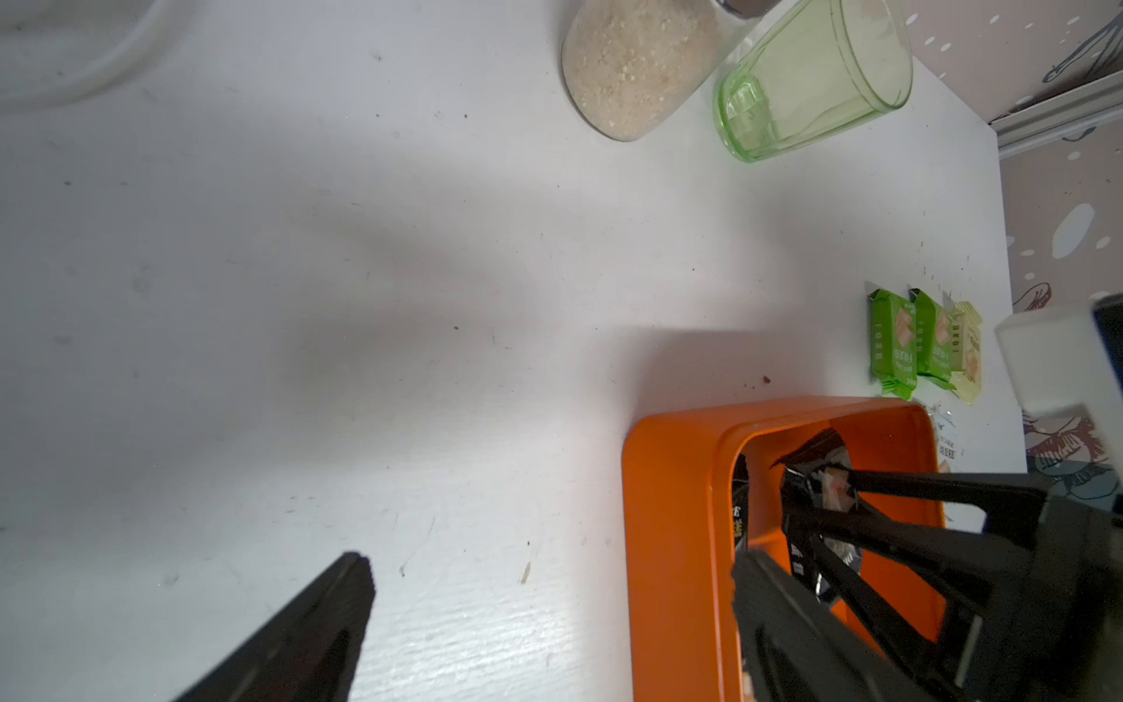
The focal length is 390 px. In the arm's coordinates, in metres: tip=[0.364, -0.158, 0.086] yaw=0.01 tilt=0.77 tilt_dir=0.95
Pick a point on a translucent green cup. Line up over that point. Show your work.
Translucent green cup: at (824, 74)
Where the gripper would land: (466, 500)
Error right in the image ≈ 0.153 m
Error up in the image ≈ 0.185 m
Image right, in the arm's axes = (cos(yaw), sin(yaw)) = (cos(0.01), sin(0.01)) = (1.000, 0.010)
Image up, in the arm's axes = (-sin(yaw), cos(yaw)) = (-0.010, 1.000)
Move = error right × image right + error up × image up = 0.153 × (1.000, 0.010) + 0.185 × (-0.010, 1.000) = (0.151, 0.187) m
Goal = tip + move = (0.364, -0.158) + (0.151, 0.187) = (0.515, 0.029) m
Length of the move = √(0.151² + 0.187²) = 0.240 m
Lined up to begin with (within 0.02 m)? 0.240 ≥ 0.02, so no
